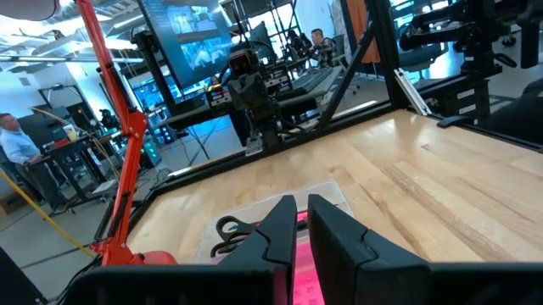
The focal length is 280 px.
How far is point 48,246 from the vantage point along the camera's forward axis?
3061 millimetres

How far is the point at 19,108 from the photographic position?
13.512 ft

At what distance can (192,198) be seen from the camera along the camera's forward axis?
2.209 feet

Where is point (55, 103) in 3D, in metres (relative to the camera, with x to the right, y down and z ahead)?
(-3.533, -0.834, 4.398)

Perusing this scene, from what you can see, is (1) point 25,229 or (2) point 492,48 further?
(1) point 25,229

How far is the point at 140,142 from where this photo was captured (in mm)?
474

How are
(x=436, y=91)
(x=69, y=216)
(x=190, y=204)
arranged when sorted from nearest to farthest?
1. (x=190, y=204)
2. (x=436, y=91)
3. (x=69, y=216)

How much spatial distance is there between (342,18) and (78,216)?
194.98 inches

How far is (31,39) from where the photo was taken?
14.169 ft

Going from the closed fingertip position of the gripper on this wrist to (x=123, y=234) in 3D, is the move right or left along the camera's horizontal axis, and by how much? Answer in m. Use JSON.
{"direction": "left", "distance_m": 0.226}

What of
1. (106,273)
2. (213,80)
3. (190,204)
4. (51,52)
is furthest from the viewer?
(51,52)

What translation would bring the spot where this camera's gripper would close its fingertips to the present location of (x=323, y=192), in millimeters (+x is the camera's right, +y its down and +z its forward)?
(74, 44, 355)

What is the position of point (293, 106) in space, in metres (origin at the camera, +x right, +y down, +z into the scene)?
(0.076, -0.184, 1.035)

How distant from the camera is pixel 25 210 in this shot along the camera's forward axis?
4.32 metres

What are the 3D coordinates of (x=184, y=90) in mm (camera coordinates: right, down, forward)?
(-393, -287, 1210)

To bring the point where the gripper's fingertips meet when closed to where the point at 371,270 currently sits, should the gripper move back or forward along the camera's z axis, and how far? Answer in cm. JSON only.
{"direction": "back", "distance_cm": 5.5}

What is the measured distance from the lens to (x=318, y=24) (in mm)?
4357

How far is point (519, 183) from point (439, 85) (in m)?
0.47

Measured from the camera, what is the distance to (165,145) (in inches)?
187.73

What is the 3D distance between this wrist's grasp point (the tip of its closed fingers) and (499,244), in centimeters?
27.7

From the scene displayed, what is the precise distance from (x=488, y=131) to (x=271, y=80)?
43.9 cm

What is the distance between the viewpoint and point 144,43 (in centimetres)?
120.2

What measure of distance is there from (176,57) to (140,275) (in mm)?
1295

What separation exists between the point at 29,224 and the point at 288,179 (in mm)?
5305

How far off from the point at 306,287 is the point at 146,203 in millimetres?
580
